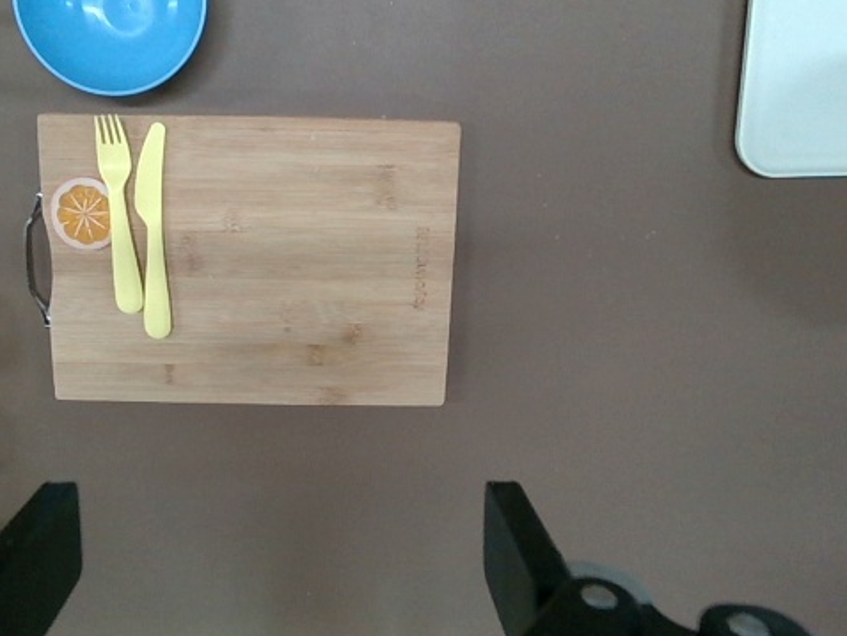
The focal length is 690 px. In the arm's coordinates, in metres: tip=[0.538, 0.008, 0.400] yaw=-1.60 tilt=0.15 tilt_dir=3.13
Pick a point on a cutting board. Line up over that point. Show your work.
Cutting board: pixel (311, 228)
Spot straight below the gripper: (312, 200)
Gap right in the picture ≈ -0.001 m
Gap up in the picture ≈ -0.023 m
Picture right, in the arm's axes = (cos(yaw), sin(yaw)) = (cos(-1.60), sin(-1.60)) = (-0.029, -1.000)
Picture up, in the arm's axes = (-sin(yaw), cos(yaw)) = (1.000, -0.029)
Move = gap right · picture right + gap up · picture up = -0.001 · (-0.029, -1.000) + (-0.023) · (1.000, -0.029) = (-0.023, 0.002) m
Target = tip + move = (0.538, 0.008) + (-0.023, 0.002) = (0.515, 0.010) m
Length of the move = √((-0.023)² + 0.002²) = 0.023 m
Already lined up (within 0.02 m)? 0.023 ≥ 0.02, so no
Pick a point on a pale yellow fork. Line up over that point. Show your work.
Pale yellow fork: pixel (114, 157)
Spot straight below the gripper: (312, 200)
Gap right in the picture ≈ -0.152 m
Gap up in the picture ≈ 0.039 m
Picture right, in the arm's axes = (cos(yaw), sin(yaw)) = (cos(-1.60), sin(-1.60)) = (-0.029, -1.000)
Picture up, in the arm's axes = (-sin(yaw), cos(yaw)) = (1.000, -0.029)
Move = gap right · picture right + gap up · picture up = -0.152 · (-0.029, -1.000) + 0.039 · (1.000, -0.029) = (0.043, 0.151) m
Target = tip + move = (0.538, 0.008) + (0.043, 0.151) = (0.581, 0.159) m
Length of the move = √(0.043² + 0.151²) = 0.157 m
Already lined up (within 0.02 m)? 0.157 ≥ 0.02, so no
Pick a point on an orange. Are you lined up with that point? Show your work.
Orange: pixel (82, 198)
Spot straight below the gripper: (312, 200)
Gap right in the picture ≈ -0.181 m
Gap up in the picture ≈ 0.007 m
Picture right, in the arm's axes = (cos(yaw), sin(yaw)) = (cos(-1.60), sin(-1.60)) = (-0.029, -1.000)
Picture up, in the arm's axes = (-sin(yaw), cos(yaw)) = (1.000, -0.029)
Move = gap right · picture right + gap up · picture up = -0.181 · (-0.029, -1.000) + 0.007 · (1.000, -0.029) = (0.012, 0.181) m
Target = tip + move = (0.538, 0.008) + (0.012, 0.181) = (0.550, 0.189) m
Length of the move = √(0.012² + 0.181²) = 0.181 m
Lined up (within 0.02 m)? 0.181 ≥ 0.02, so no
